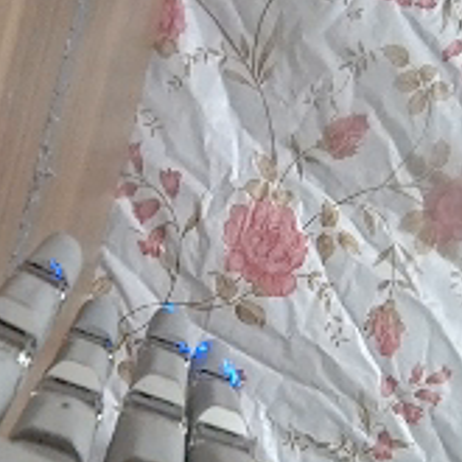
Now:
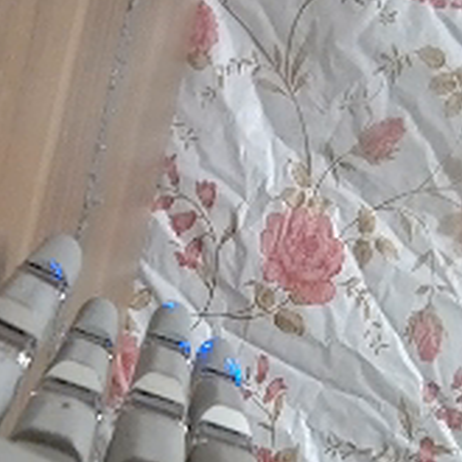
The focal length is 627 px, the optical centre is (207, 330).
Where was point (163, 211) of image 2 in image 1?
[127, 198]
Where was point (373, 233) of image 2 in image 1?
[336, 228]
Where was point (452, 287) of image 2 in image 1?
[412, 283]
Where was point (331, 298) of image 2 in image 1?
[292, 290]
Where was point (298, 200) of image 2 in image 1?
[262, 191]
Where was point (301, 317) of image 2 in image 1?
[262, 309]
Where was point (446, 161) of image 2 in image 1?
[409, 158]
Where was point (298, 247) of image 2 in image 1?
[261, 239]
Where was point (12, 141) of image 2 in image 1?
out of view
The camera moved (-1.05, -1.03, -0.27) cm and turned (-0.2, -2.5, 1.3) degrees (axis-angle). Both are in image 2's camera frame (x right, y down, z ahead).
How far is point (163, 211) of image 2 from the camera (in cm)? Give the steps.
In image 1: (127, 198)
Lens distortion: small, but non-square pixels can throw off triangulation
Estimated depth ≈ 55.6 cm
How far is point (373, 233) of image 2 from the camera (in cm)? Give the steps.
In image 1: (336, 228)
Lens distortion: small, but non-square pixels can throw off triangulation
Estimated depth ≈ 56.2 cm
